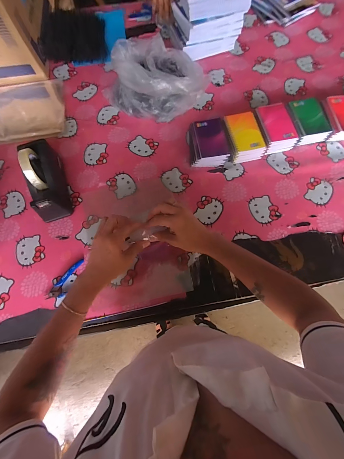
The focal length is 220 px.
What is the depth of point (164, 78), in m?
0.616
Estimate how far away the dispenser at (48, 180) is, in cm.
58.2
